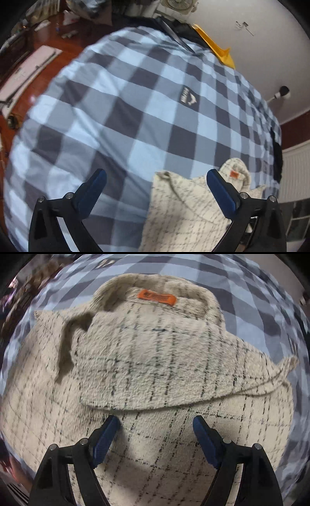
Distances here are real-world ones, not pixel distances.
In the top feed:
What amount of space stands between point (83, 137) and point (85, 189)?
0.483ft

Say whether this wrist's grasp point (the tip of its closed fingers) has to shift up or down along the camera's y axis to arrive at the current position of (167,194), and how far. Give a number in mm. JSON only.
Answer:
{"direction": "down", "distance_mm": 75}

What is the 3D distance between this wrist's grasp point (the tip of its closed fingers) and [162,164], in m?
0.103

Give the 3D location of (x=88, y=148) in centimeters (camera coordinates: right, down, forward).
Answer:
(-12.2, 2.6, 18.6)

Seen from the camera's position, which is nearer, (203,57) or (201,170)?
(201,170)

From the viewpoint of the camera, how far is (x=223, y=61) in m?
0.488

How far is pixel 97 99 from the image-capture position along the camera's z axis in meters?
0.223

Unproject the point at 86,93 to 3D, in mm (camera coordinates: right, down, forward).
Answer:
(-154, -89, 216)

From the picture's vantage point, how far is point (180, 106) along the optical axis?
295mm

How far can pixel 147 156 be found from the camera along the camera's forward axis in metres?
0.225

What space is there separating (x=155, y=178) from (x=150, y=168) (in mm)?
31

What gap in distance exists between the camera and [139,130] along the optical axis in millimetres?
237

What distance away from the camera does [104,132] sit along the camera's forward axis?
0.685 ft

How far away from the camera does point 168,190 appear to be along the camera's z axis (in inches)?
7.78

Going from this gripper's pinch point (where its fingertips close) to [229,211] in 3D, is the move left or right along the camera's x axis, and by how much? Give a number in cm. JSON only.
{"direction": "right", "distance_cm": 5.0}

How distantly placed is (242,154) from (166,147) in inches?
11.44

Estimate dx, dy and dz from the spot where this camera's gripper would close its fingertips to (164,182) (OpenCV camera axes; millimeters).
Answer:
(14, 51, 67)

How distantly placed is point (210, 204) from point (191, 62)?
477 millimetres

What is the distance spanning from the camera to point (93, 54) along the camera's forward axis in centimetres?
25.5

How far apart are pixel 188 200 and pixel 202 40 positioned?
0.741 m

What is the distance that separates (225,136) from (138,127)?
26.1cm

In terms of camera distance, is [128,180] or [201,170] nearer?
[128,180]

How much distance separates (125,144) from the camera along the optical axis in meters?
0.217

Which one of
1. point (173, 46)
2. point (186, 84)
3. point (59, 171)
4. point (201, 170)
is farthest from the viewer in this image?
point (173, 46)

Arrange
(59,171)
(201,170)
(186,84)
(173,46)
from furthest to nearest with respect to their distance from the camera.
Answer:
(173,46), (186,84), (201,170), (59,171)

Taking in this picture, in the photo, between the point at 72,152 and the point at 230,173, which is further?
the point at 230,173

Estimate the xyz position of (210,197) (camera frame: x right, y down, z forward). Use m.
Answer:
(0.125, 0.148, 0.233)
